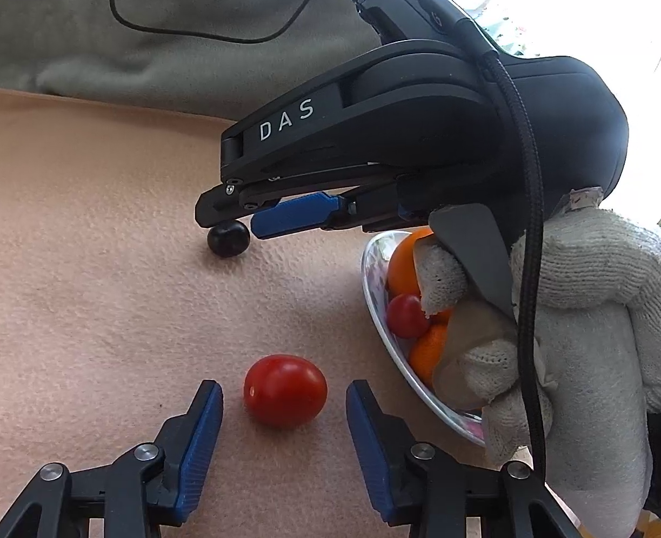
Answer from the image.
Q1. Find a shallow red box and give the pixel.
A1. I don't see the shallow red box anywhere in the frame.

Q2. how far the spot at (76, 147) from the smaller orange fruit near (429, 352)
No need to be exact.
A2. 273 millimeters

Q3. For this image, is the spot at (106, 57) less than 340 millimeters away from the camera?
A3. yes

Q4. Identify the one closer to the camera: the spot at (401, 139) or the spot at (75, 83).
A4. the spot at (401, 139)

Q5. Camera-to-small red tomato near (406, 316) range? No need to be exact.
A5. 175 millimeters

